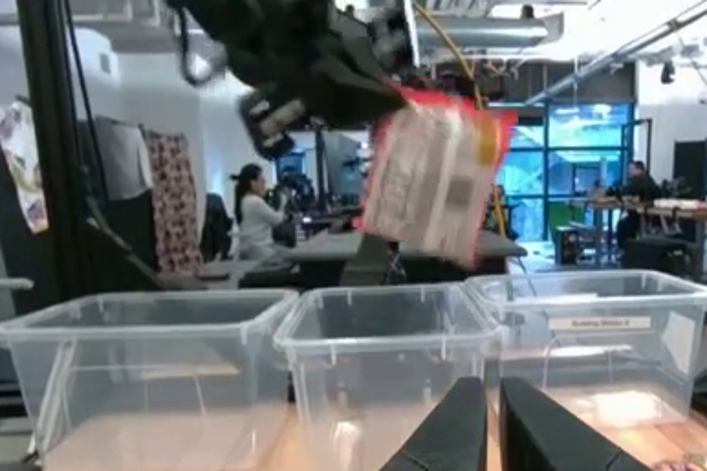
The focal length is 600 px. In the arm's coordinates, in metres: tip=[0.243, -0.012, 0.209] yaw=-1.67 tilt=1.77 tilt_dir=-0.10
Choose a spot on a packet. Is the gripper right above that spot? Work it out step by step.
Packet: at (431, 173)
Going straight down, the gripper lands: below the picture
Gap right in the picture ≈ -0.019 m
Gap up in the picture ≈ 0.386 m
Picture right, in the arm's axes = (cos(yaw), sin(yaw)) = (cos(-1.67), sin(-1.67)) = (-0.099, -0.995)
Picture up, in the arm's axes = (-sin(yaw), cos(yaw)) = (0.995, -0.099)
Move = gap right × picture right + gap up × picture up = -0.019 × (-0.099, -0.995) + 0.386 × (0.995, -0.099) = (0.386, -0.019) m
Goal = tip + move = (0.243, -0.012) + (0.386, -0.019) = (0.629, -0.031) m
Distance to move = √(0.386² + (-0.019)²) = 0.386 m
Lined up (within 0.02 m)? 0.386 ≥ 0.02, so no
